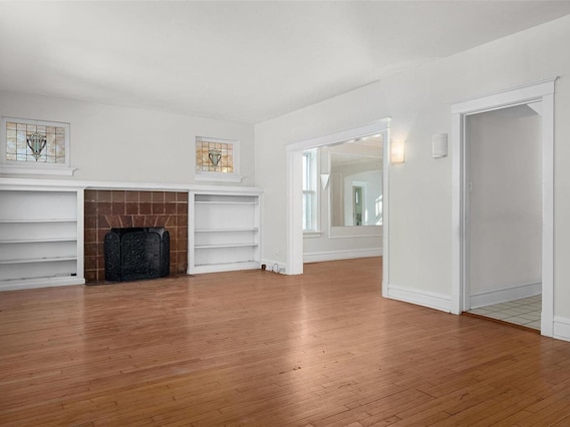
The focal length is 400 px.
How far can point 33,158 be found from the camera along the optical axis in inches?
238

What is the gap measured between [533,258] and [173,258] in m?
5.42

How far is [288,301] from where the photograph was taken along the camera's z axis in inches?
195

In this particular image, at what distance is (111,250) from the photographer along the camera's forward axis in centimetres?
633

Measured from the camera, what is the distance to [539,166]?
5120mm

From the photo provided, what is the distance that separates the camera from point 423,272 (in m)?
4.64

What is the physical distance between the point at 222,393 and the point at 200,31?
314cm

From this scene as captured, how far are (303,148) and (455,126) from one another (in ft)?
9.17

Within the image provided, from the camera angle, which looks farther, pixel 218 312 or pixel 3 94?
pixel 3 94

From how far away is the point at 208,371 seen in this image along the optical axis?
2.75 metres

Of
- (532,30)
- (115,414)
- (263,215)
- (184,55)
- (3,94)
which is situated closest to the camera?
(115,414)

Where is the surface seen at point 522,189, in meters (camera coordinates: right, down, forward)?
(2.92, -0.29, 4.94)

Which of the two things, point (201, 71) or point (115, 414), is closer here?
point (115, 414)

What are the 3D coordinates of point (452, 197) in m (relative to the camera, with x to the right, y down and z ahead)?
(1.79, -0.17, 4.31)

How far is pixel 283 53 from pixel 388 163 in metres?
1.86

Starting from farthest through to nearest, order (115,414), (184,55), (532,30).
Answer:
(184,55)
(532,30)
(115,414)

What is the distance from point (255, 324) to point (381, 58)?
3.13 metres

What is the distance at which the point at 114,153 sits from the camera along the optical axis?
654cm

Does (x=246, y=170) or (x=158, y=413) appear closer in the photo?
(x=158, y=413)

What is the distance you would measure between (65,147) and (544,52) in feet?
20.6

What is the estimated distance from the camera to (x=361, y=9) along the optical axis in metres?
3.34

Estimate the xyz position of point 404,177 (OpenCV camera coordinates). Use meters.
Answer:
(1.45, -0.43, 4.86)

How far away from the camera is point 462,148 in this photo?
14.0 ft
